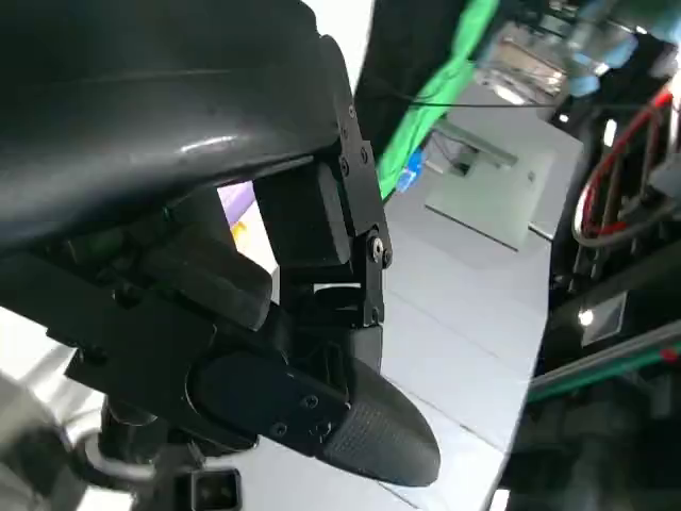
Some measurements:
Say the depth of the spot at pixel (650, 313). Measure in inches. 126.6in.
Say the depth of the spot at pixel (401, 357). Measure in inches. 72.4in.
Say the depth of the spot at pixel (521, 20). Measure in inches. 42.7in.
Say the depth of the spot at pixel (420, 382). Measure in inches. 70.9in.
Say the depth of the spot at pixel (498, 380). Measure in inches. 74.8in.
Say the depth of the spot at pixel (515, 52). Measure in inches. 232.4in.
